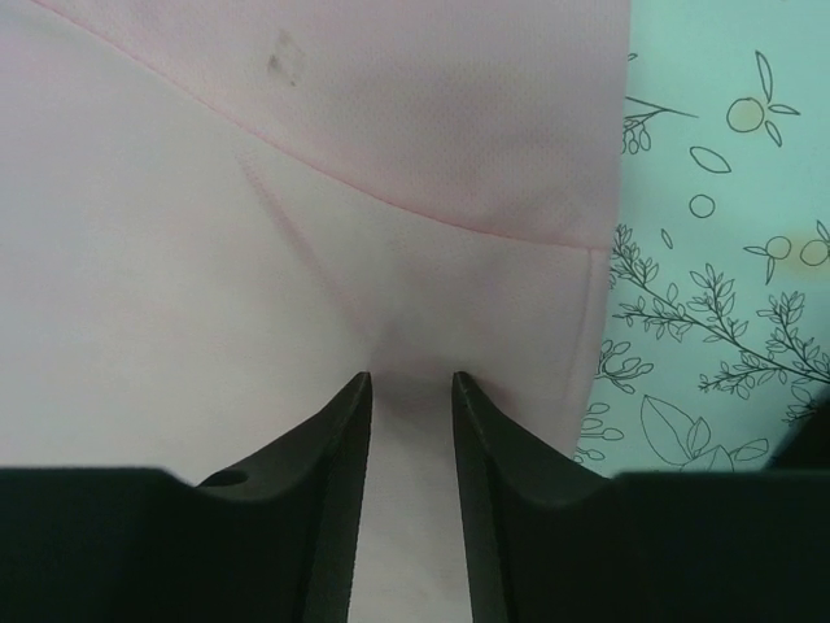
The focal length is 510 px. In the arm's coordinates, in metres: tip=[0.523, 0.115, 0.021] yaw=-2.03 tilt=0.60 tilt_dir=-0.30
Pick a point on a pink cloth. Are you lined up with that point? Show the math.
Pink cloth: at (396, 214)
Where the gripper would land if lowered vertically: (412, 377)
Error right in the picture ≈ -0.004 m
Error up in the picture ≈ 0.048 m
Picture right, in the arm's axes = (cos(yaw), sin(yaw)) = (cos(-2.03), sin(-2.03)) = (-0.443, -0.896)
Picture up, in the arm's axes = (-sin(yaw), cos(yaw)) = (0.896, -0.443)
Move = error right × picture right + error up × picture up = -0.004 × (-0.443, -0.896) + 0.048 × (0.896, -0.443) = (0.045, -0.018) m
Target = tip + move = (0.523, 0.115) + (0.045, -0.018) = (0.568, 0.097) m
Length of the move = √(0.045² + (-0.018)²) = 0.048 m
Lined up (within 0.02 m)? 0.048 ≥ 0.02, so no
